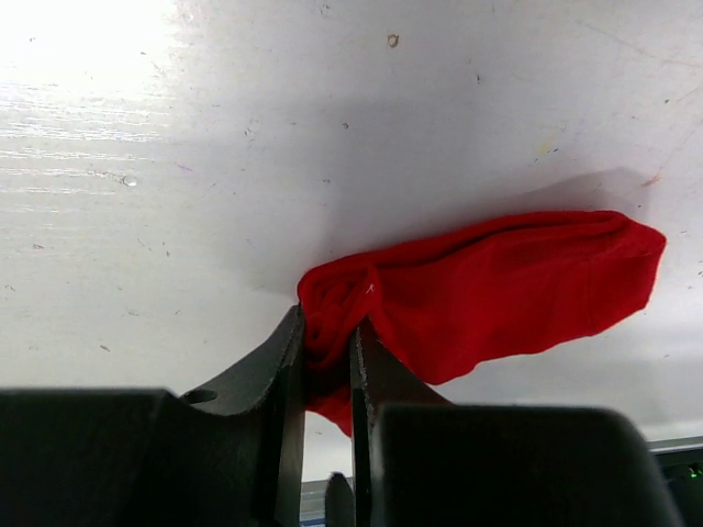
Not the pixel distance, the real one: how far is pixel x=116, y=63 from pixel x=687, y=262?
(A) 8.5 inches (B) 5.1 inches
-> (A) 8.5 inches
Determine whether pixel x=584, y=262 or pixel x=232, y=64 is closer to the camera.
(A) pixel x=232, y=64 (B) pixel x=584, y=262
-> (A) pixel x=232, y=64
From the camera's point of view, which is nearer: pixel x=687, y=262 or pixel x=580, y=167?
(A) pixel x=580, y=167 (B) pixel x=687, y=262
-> (A) pixel x=580, y=167
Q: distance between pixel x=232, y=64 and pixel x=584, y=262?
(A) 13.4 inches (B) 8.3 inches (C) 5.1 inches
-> (C) 5.1 inches
